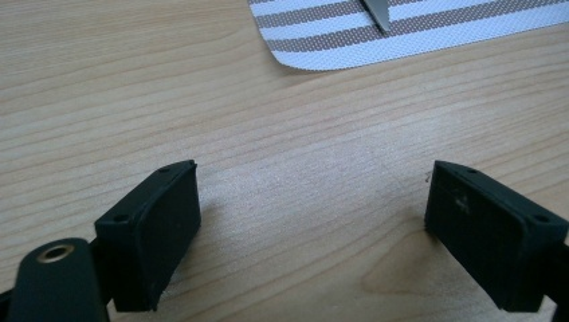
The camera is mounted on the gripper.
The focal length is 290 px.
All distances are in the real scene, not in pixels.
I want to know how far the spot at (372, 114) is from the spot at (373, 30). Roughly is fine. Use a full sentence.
The spot at (373, 30) lies at a distance from the spot at (372, 114) of about 5 cm.
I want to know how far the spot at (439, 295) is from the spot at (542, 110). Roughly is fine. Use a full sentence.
The spot at (542, 110) lies at a distance from the spot at (439, 295) of about 10 cm.
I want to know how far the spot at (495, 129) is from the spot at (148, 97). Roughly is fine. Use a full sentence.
The spot at (148, 97) lies at a distance from the spot at (495, 129) of about 15 cm.
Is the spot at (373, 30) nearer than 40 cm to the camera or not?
Yes
